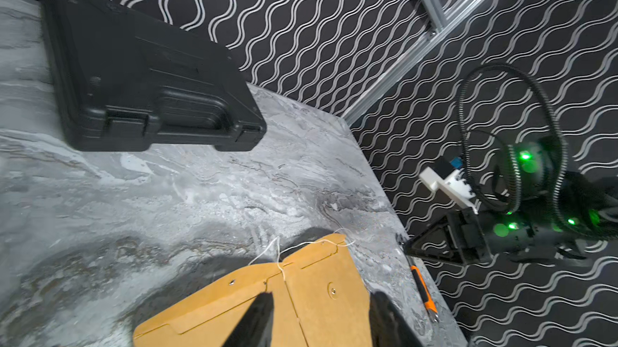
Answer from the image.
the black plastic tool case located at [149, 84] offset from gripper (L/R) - left: 0.194 m
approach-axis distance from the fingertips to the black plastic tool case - 0.216 m
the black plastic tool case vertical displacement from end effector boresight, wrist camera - up: 0.049 m
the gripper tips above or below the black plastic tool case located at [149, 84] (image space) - below
